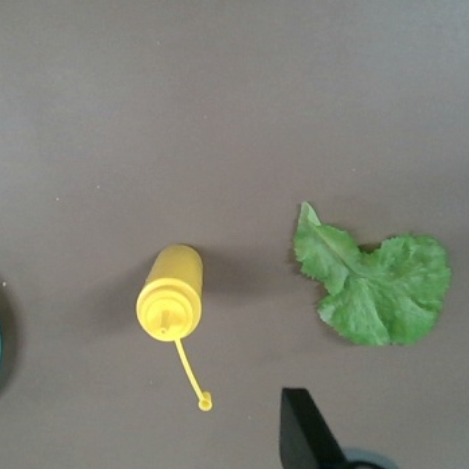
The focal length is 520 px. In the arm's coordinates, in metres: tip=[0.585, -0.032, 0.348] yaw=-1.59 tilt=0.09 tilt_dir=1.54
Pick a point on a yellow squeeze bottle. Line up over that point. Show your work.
Yellow squeeze bottle: at (171, 296)
Spot straight below the gripper: (186, 230)
Error right in the picture ≈ -0.004 m
Error up in the picture ≈ -0.024 m
Picture right, in the arm's axes = (cos(yaw), sin(yaw)) = (cos(-1.59), sin(-1.59)) = (-0.019, -1.000)
Picture up, in the arm's axes = (-sin(yaw), cos(yaw)) = (1.000, -0.019)
Move = error right · picture right + error up · picture up = -0.004 · (-0.019, -1.000) + (-0.024) · (1.000, -0.019) = (-0.024, 0.004) m
Target = tip + move = (0.585, -0.032) + (-0.024, 0.004) = (0.561, -0.028) m
Distance to move = √((-0.024)² + 0.004²) = 0.024 m
Lined up to begin with (within 0.02 m)? 0.024 ≥ 0.02, so no
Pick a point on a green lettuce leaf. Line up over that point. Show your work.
Green lettuce leaf: at (386, 292)
Spot straight below the gripper: (186, 230)
Error right in the picture ≈ 0.190 m
Error up in the picture ≈ -0.057 m
Picture right, in the arm's axes = (cos(yaw), sin(yaw)) = (cos(-1.59), sin(-1.59)) = (-0.019, -1.000)
Picture up, in the arm's axes = (-sin(yaw), cos(yaw)) = (1.000, -0.019)
Move = error right · picture right + error up · picture up = 0.190 · (-0.019, -1.000) + (-0.057) · (1.000, -0.019) = (-0.061, -0.189) m
Target = tip + move = (0.585, -0.032) + (-0.061, -0.189) = (0.524, -0.221) m
Distance to move = √((-0.061)² + (-0.189)²) = 0.199 m
Lined up to begin with (within 0.02 m)? 0.199 ≥ 0.02, so no
